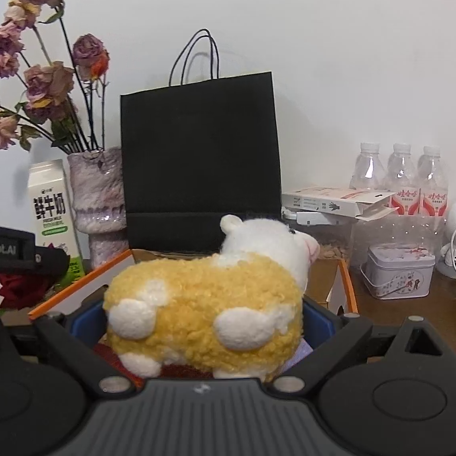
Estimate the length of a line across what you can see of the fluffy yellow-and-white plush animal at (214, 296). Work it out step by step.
Actual size ≈ 7.9 cm
Edges: (104, 294), (302, 299)
Size in the image = √((302 - 104)² + (299 - 294)²) = 198 px
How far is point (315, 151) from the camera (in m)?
0.482
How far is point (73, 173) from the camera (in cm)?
49.1
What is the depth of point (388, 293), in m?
0.371
